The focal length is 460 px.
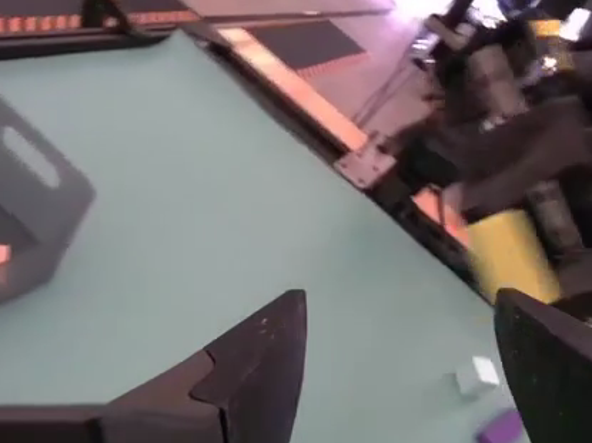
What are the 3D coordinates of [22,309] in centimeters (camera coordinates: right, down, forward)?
(-18.6, 6.1, 34.0)

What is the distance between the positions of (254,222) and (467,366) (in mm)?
278

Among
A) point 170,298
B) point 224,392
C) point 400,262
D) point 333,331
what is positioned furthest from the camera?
point 400,262

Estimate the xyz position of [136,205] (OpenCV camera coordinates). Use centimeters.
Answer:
(-14.4, -1.4, 44.7)

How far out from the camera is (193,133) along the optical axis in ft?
1.814

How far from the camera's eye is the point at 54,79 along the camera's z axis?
1.662 ft

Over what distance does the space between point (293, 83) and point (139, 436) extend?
2.472 feet

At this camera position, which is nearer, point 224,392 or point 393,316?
point 224,392

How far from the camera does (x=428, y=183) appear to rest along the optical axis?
60.7 centimetres

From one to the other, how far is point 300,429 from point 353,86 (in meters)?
2.958

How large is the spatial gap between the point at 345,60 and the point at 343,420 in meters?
3.249

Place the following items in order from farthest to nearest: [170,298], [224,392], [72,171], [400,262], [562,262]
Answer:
[400,262], [170,298], [72,171], [562,262], [224,392]

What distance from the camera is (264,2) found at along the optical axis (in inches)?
130.31

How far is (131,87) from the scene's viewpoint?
0.556 metres

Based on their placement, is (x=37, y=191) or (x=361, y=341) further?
(x=361, y=341)

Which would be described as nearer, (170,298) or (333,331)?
(170,298)

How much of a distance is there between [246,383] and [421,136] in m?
0.543

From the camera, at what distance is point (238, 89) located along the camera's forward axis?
663 millimetres

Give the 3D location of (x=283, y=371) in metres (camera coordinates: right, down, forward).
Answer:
(-0.002, 0.027, 0.084)

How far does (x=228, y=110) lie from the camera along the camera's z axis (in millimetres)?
618

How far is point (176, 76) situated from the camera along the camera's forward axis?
612 mm

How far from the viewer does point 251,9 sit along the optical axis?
3.126 m

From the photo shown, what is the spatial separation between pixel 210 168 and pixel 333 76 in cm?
269.7
